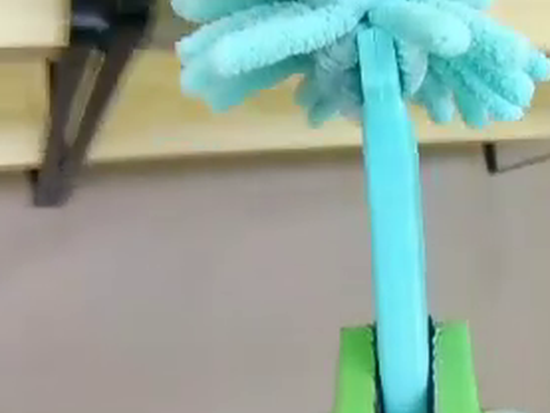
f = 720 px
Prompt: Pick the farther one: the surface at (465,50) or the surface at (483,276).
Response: The surface at (483,276).

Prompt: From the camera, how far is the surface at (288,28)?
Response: ~13.6 centimeters.

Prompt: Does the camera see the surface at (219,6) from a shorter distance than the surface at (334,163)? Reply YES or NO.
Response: YES.

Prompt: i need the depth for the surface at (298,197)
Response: ~58.9 centimeters.

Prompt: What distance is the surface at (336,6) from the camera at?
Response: ~13.5 centimeters.

